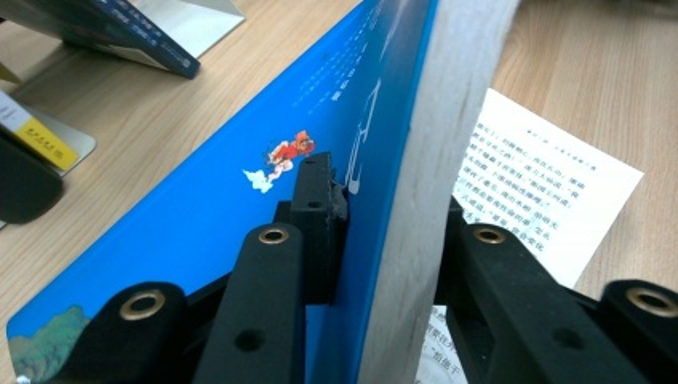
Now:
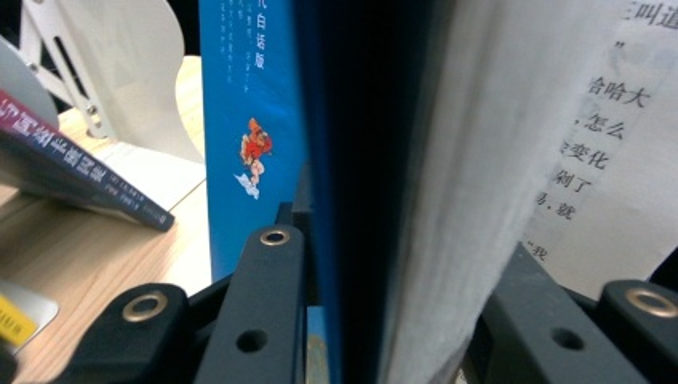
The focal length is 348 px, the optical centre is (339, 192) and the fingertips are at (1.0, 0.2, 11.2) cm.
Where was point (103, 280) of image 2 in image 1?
[133, 121]
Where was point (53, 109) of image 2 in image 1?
out of view
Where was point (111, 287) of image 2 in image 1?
[140, 128]
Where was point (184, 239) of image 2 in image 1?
[210, 84]
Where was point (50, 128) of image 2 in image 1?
out of view
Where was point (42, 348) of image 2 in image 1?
[84, 173]
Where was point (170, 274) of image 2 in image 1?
[194, 117]
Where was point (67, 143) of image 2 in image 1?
out of view
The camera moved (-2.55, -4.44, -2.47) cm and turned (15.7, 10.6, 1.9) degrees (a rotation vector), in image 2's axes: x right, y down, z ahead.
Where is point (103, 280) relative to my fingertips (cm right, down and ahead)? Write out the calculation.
Same point in image 1: (133, 121)
Lens distortion: small
Corrected for the turn = (133, 121) rotated by (-15.7, -10.6, -1.9) degrees = (38, 223)
Shift in x = 38 - 103 = -65 px
Pixels from centre = 38 - 339 = -301 px
Depth = (focal length * move right - pixels from centre * move ahead) / shift = (348 * (-2.55) - (-301) * (-2.47)) / (-65) = (-887.4 - 743.47) / (-65) = -1630.87 / (-65) = 25.1 cm
Right of the camera: about -17.2 cm
Down from the camera: about 6.4 cm
From the fingertips = (right, down, depth) - fingertips = (-17.2, 6.4, 25.1) - (1.0, 0.2, 11.2) = (-18.2, 6.2, 13.9) cm
Between the fingers? no
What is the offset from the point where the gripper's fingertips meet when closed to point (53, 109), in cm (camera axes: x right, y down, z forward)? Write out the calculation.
Same point in image 1: out of view, so can't triangulate
Depth: about 24.5 cm
Right of the camera: about -20.3 cm
Down from the camera: about -5.9 cm
From the fingertips = (right, down, depth) - fingertips = (-20.3, -5.9, 24.5) - (1.0, 0.2, 11.2) = (-21.3, -6.1, 13.3) cm
Between the fingers? no
